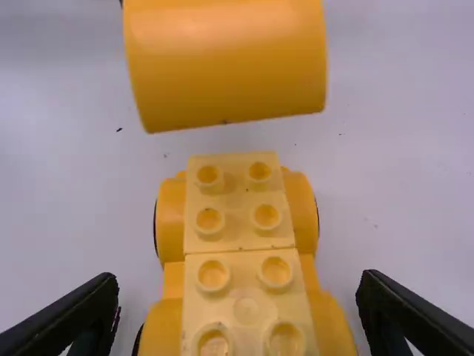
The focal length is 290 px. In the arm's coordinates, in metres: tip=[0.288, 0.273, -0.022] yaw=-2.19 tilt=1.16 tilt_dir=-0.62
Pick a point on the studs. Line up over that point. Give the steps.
Studs: at (209, 219)
Going straight down, the gripper lands at: (240, 288)
Gap right in the picture ≈ -0.009 m
Gap up in the picture ≈ 0.012 m
Picture right, in the arm's axes = (cos(yaw), sin(yaw)) = (cos(-2.19), sin(-2.19)) = (-0.580, -0.814)
Picture up, in the arm's axes = (-sin(yaw), cos(yaw)) = (0.814, -0.580)
Move = gap right * picture right + gap up * picture up = -0.009 * (-0.580, -0.814) + 0.012 * (0.814, -0.580) = (0.015, 0.000) m
Target = tip + move = (0.288, 0.273) + (0.015, 0.000) = (0.303, 0.273) m
Distance to move = sqrt(0.015^2 + 0.000^2) = 0.015 m
Lined up before the move (within 0.02 m)? 0.015 < 0.02, so yes
